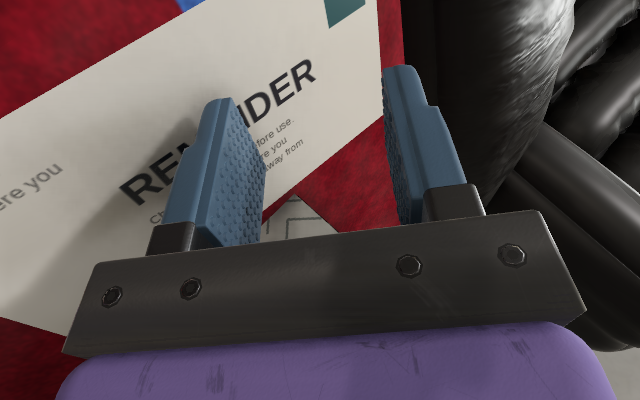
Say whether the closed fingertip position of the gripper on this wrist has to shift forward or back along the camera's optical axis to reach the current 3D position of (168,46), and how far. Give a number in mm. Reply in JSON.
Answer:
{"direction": "back", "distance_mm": 22}

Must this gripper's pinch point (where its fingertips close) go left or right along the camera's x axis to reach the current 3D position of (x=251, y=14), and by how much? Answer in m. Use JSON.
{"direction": "left", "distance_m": 0.022}

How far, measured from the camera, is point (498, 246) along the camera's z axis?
0.202 ft

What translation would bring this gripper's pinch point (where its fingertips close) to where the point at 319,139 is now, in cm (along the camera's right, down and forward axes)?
(0.1, -0.3, 4.9)

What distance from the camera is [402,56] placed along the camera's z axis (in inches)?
7.26

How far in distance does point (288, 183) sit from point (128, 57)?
9.6 centimetres

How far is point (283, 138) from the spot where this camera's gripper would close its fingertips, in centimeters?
3.6

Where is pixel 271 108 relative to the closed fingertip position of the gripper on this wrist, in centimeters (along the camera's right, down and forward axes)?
(-1.9, -1.1, 1.8)

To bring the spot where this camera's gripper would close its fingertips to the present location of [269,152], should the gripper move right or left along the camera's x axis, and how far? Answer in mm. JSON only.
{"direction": "left", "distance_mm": 22}

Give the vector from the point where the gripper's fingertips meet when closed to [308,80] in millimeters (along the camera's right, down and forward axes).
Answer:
(-4, -24, 22)

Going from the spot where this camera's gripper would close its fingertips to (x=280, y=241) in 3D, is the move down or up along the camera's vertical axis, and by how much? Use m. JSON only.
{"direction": "down", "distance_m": 0.037}

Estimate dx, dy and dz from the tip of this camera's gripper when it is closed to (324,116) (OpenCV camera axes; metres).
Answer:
(0.004, -0.013, 0.042)

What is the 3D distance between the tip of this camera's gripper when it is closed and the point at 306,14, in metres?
0.04

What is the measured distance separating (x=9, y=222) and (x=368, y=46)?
154mm

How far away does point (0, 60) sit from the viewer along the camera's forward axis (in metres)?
0.08

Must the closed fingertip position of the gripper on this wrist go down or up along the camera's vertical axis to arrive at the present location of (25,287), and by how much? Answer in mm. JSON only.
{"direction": "down", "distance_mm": 59}

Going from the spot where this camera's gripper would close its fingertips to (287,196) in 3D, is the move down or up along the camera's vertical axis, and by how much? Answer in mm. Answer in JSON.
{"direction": "down", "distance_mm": 26}

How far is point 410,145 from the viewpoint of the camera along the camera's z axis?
0.09 m

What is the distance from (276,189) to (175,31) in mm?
89

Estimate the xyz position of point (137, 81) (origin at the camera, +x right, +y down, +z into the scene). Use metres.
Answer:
(-0.057, -0.037, 0.106)
